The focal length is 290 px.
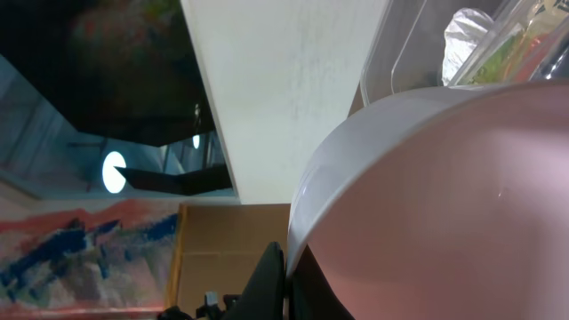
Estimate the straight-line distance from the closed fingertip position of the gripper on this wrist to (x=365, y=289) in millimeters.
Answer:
67

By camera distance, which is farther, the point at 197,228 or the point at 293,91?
the point at 197,228

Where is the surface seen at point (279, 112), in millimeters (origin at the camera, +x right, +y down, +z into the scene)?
(-6, -122, 761)

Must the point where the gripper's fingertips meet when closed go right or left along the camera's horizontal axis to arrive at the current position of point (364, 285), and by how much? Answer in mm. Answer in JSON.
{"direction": "right", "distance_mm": 40}

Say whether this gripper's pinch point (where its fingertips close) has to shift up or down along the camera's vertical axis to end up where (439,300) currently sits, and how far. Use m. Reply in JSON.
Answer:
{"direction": "down", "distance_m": 0.035}

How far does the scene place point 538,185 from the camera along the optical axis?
0.120 m

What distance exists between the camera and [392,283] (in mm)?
143

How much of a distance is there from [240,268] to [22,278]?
3.156ft

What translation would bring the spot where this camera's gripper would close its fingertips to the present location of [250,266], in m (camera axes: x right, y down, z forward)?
(-0.131, 0.412, 1.102)

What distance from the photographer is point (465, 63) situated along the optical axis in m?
0.242

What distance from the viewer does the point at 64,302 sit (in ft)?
3.938

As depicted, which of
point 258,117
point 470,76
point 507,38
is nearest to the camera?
point 507,38

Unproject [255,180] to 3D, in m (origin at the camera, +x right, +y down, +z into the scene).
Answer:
(-0.100, 0.081, 1.100)

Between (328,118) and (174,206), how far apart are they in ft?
3.085

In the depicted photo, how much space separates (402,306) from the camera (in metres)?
0.141

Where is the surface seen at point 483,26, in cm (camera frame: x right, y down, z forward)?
(16.0, -10.5, 22.7)

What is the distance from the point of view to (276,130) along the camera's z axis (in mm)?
829

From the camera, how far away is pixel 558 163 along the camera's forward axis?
11.2cm

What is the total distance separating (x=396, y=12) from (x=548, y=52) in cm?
12.0

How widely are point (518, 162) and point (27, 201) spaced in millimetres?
1890

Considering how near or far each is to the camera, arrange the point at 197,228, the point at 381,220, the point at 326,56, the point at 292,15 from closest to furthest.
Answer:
the point at 381,220
the point at 292,15
the point at 326,56
the point at 197,228

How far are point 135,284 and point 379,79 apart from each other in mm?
1341

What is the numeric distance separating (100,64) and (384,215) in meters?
0.854

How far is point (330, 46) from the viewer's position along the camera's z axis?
584 mm

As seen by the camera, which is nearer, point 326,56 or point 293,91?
point 326,56

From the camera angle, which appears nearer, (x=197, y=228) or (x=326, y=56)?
(x=326, y=56)

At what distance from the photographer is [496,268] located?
137mm
